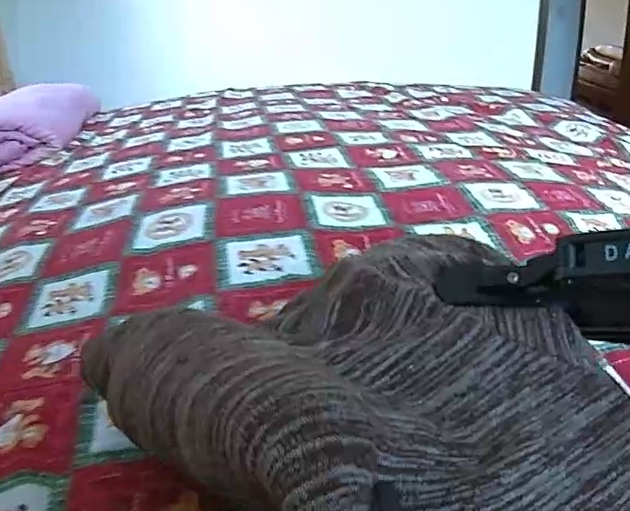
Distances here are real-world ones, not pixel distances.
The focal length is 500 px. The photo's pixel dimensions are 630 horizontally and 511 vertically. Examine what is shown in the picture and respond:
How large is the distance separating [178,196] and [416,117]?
1.873 feet

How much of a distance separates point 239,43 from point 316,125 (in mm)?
1329

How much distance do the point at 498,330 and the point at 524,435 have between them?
0.05 m

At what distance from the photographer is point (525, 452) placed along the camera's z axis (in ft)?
0.54

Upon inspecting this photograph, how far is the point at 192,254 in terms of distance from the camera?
46.5 cm

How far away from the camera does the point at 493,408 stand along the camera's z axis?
180mm

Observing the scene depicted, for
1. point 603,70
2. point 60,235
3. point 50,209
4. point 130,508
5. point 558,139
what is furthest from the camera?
point 603,70

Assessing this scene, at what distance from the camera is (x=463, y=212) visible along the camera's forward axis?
1.788ft

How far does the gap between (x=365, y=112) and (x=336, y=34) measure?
126.3 centimetres

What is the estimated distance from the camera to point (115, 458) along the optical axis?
250 mm

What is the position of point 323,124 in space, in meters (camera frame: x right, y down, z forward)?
(0.013, -0.246, 0.892)

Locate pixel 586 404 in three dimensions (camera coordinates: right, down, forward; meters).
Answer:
(0.117, 0.059, 0.181)

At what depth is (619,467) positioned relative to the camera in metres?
0.16

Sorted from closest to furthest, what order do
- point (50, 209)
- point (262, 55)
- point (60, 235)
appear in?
point (60, 235) < point (50, 209) < point (262, 55)

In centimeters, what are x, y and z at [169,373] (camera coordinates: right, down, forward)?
(-5.5, 4.2, 17.4)

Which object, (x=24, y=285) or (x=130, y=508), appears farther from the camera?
(x=24, y=285)

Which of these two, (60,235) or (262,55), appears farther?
(262,55)

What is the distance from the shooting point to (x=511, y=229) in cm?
50.5

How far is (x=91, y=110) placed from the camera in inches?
48.21

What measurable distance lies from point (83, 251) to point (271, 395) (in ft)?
1.38

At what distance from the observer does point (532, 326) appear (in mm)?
205

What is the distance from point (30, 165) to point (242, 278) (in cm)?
69.7

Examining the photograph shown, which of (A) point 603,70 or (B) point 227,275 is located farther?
(A) point 603,70
